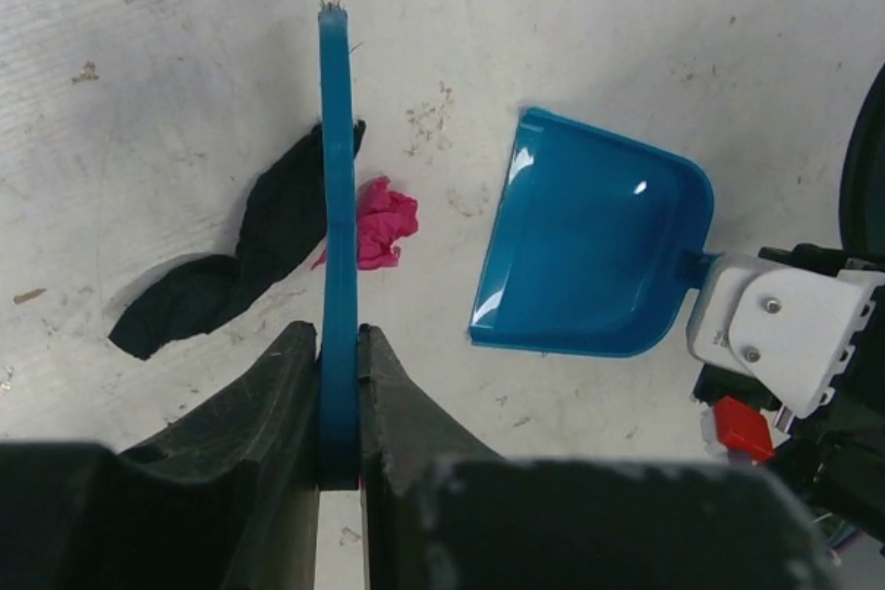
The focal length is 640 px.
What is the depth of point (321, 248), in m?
0.303
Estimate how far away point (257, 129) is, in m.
0.276
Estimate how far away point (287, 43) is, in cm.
27.1
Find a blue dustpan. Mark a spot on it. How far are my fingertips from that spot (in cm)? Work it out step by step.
Where the fingertips would meet: pixel (338, 336), depth ≈ 14.9 cm
Blue dustpan: pixel (594, 262), depth ≈ 36.8 cm
Forward = object depth − fingertip depth = 36.8 − 14.9 = 21.9 cm
Right of the fingertips ≈ 14.1 cm
Down from the fingertips ≈ -1.8 cm
Total distance = √(forward² + right² + down²) = √(21.9² + 14.1² + (-1.8)²) = 26.1 cm
